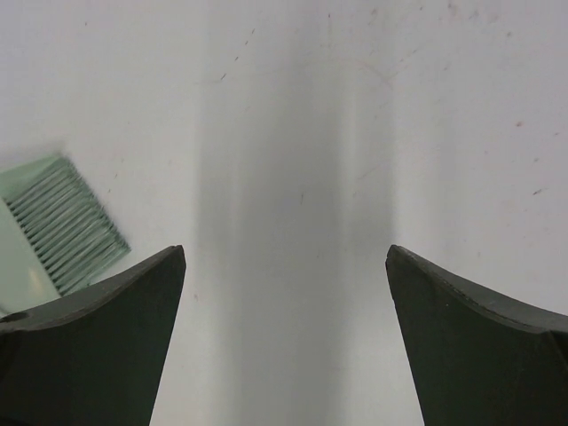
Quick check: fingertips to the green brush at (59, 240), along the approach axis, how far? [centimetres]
Something like 10 centimetres.

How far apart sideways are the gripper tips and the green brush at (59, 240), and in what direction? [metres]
That's 0.20 metres left.

